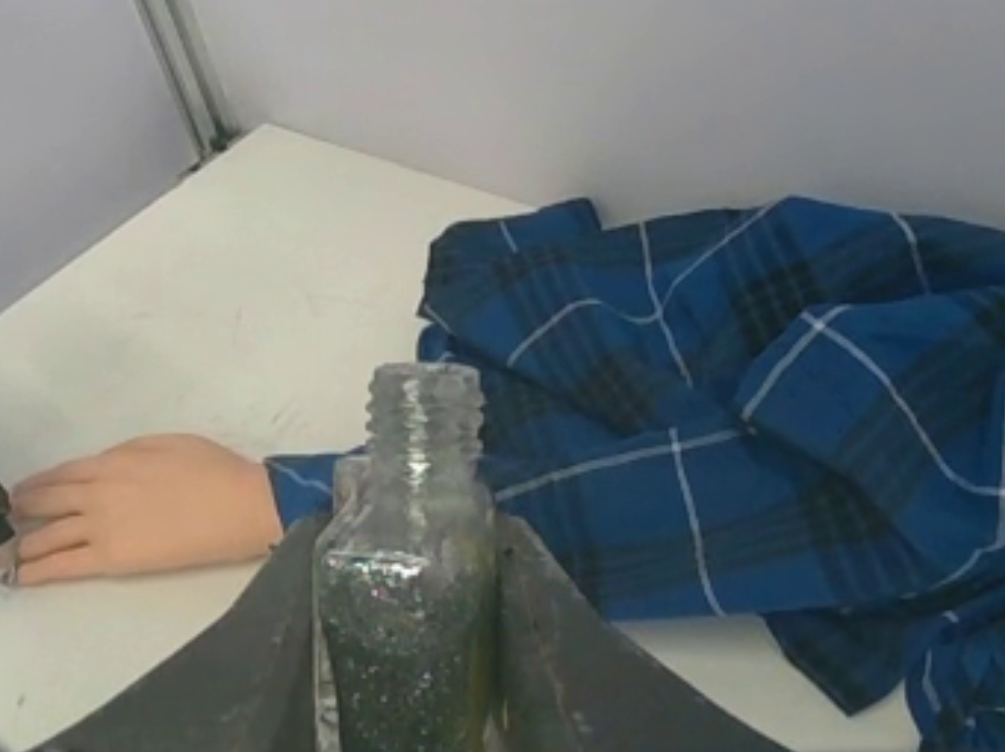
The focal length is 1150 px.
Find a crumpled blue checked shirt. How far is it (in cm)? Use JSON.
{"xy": [894, 432], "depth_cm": 43.0}
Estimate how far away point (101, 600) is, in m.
0.587
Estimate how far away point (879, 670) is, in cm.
45.4
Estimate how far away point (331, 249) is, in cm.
76.4
